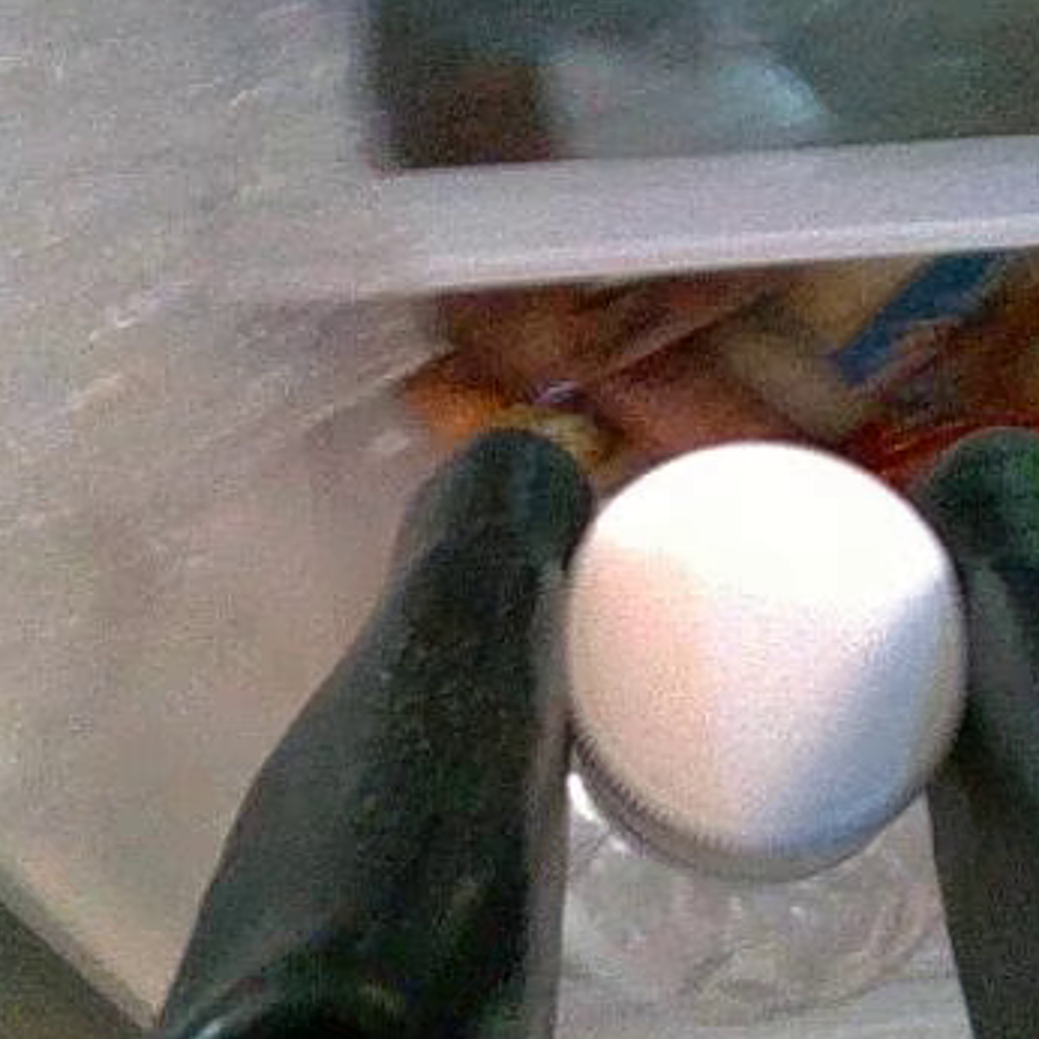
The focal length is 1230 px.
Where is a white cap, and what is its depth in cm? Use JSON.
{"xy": [761, 602], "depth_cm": 8.2}
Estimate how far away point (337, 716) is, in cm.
6.6
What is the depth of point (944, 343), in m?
0.45
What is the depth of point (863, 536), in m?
0.08
